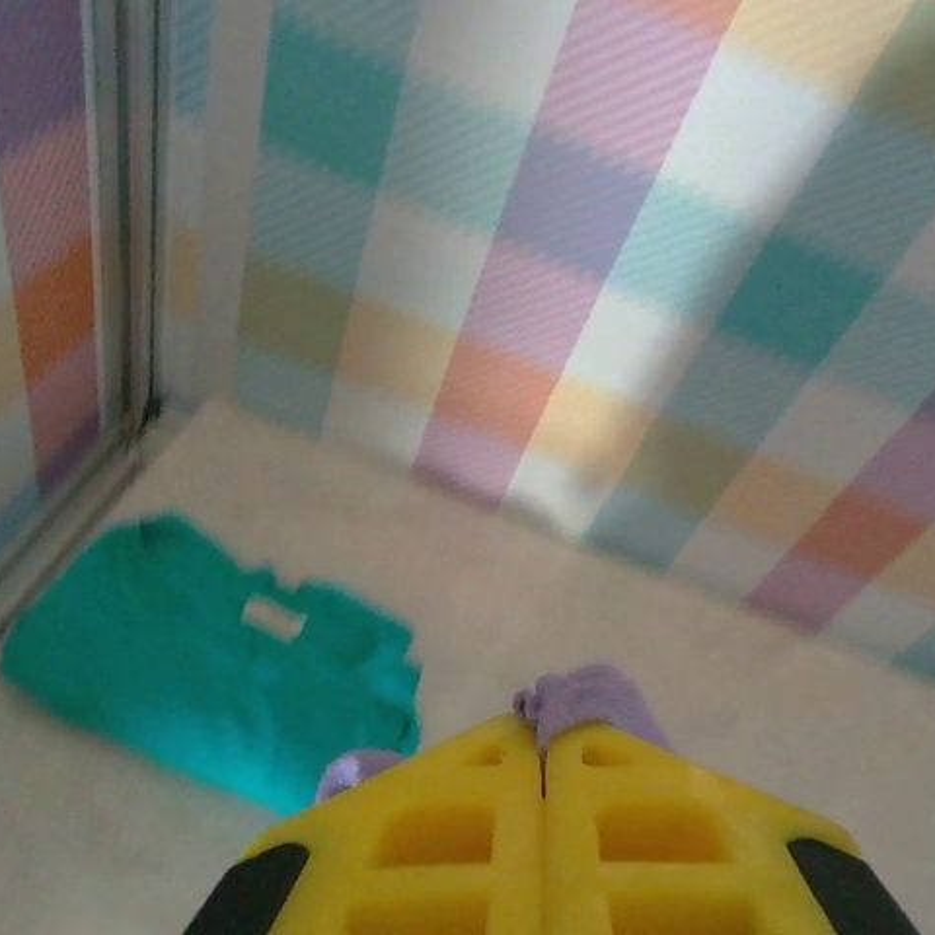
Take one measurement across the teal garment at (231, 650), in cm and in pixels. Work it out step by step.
Real size ≈ 14.4 cm
Edges: (177, 769), (268, 570)
Apparent size = sqrt((268 - 177)^2 + (769 - 570)^2) = 219 px
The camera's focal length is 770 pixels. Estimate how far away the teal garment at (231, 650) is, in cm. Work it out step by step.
Depth = focal length * real size / apparent size = 770 * 14.4 / 219 = 50.6 cm
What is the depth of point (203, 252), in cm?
59.1
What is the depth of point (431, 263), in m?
0.57
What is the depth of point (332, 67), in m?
0.49
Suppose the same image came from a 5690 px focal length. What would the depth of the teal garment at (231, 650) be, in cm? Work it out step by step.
Depth = focal length * real size / apparent size = 5690 * 14.4 / 219 = 374.1 cm
